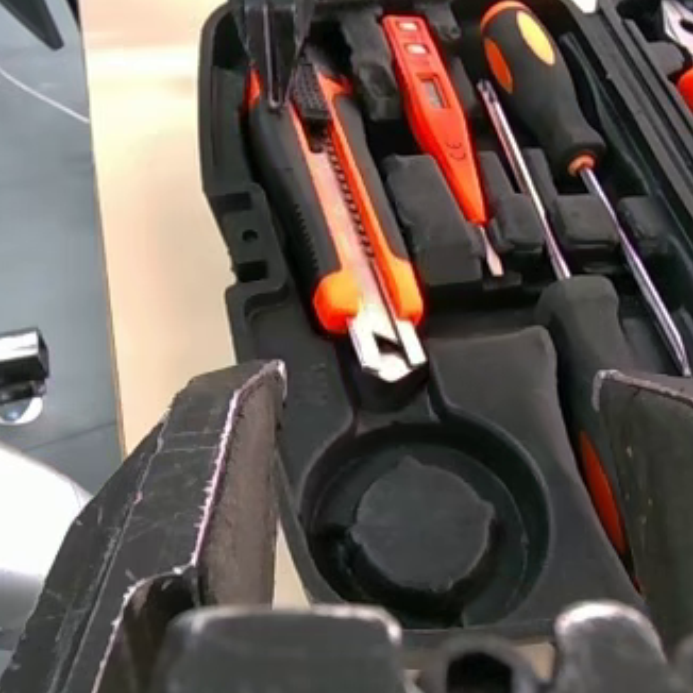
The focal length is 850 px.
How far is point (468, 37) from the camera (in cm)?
31.8
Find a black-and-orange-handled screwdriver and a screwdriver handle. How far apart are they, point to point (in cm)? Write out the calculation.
Black-and-orange-handled screwdriver: pixel (434, 111), depth ≈ 28.0 cm
Screwdriver handle: pixel (526, 58), depth ≈ 29.6 cm
Difference across the image ≈ 4.0 cm
Depth difference = 29.6 - 28.0 = 1.6 cm
Total distance = √(difference across the image² + depth difference²) = √(4.0² + 1.6²) = 4.3 cm
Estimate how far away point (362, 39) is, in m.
0.301
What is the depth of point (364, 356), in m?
0.221
